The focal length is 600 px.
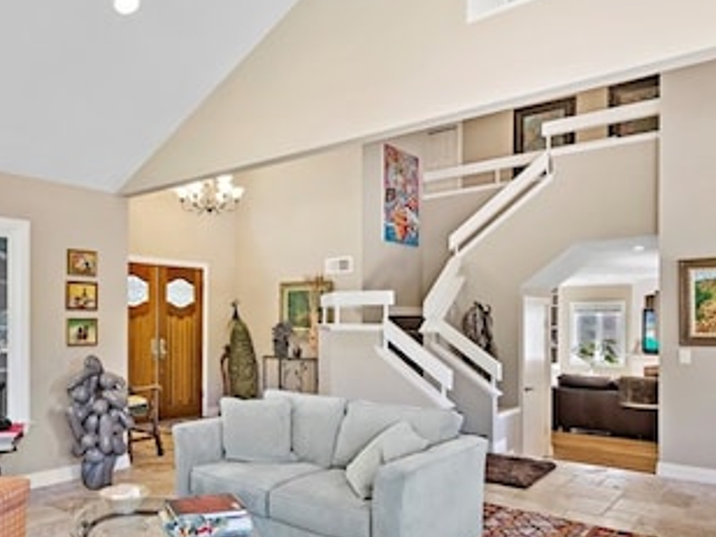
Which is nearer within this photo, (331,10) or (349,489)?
(349,489)

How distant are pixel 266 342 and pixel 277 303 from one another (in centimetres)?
62

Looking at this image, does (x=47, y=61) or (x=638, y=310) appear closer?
(x=47, y=61)

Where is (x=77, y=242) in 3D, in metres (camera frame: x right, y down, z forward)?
(-2.42, -0.21, 4.83)

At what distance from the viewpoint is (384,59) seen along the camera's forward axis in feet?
12.3

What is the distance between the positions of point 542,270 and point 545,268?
0.04 metres

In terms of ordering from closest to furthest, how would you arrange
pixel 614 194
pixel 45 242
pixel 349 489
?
pixel 349 489, pixel 45 242, pixel 614 194

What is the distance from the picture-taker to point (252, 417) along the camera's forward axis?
3807 millimetres

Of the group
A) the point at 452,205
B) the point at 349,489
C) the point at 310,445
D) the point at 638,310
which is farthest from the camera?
the point at 638,310

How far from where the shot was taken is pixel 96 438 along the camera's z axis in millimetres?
4448

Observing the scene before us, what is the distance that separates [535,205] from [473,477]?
4.43 m

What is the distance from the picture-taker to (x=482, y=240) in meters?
7.52

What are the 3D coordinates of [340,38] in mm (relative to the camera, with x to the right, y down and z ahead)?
(-158, -1438, 3968)

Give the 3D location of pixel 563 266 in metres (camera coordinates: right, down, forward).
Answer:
(2.19, 0.02, 7.20)

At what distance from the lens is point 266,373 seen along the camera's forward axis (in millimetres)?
8226

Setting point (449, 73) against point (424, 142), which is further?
point (424, 142)

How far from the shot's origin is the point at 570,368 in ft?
40.5

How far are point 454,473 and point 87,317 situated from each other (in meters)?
3.38

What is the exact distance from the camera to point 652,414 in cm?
752

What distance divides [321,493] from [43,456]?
278 cm

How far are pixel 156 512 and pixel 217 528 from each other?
555 mm

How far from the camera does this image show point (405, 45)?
12.1 ft

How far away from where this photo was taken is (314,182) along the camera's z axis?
8196 mm
